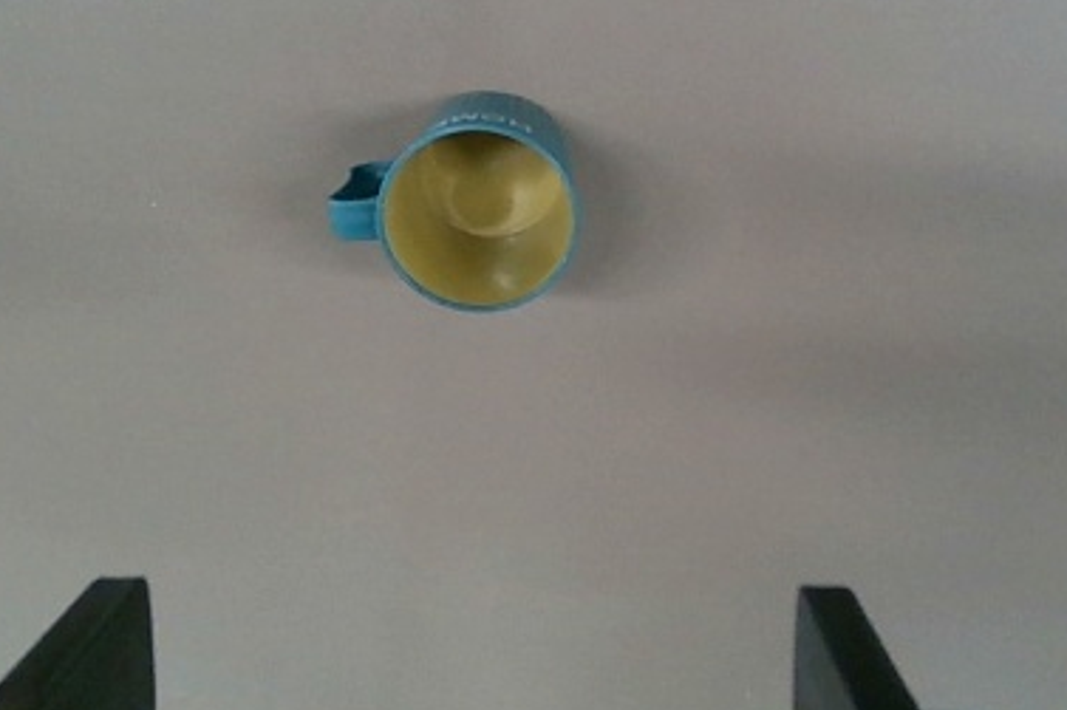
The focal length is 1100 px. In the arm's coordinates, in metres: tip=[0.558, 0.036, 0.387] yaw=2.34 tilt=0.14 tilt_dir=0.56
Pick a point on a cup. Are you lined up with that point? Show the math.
Cup: at (471, 213)
Spot straight below the gripper: (545, 158)
Offset right in the picture ≈ -0.038 m
Offset up in the picture ≈ -0.038 m
Picture right, in the arm's axes = (cos(yaw), sin(yaw)) = (cos(2.34), sin(2.34)) = (-0.696, 0.718)
Picture up, in the arm's axes = (-sin(yaw), cos(yaw)) = (-0.718, -0.696)
Move = offset right * picture right + offset up * picture up = -0.038 * (-0.696, 0.718) + (-0.038) * (-0.718, -0.696) = (0.054, -0.001) m
New position = tip + move = (0.558, 0.036) + (0.054, -0.001) = (0.612, 0.035) m
Distance to move = sqrt(0.054^2 + (-0.001)^2) = 0.054 m
Lined up (within 0.02 m)? 0.054 >= 0.02, so no
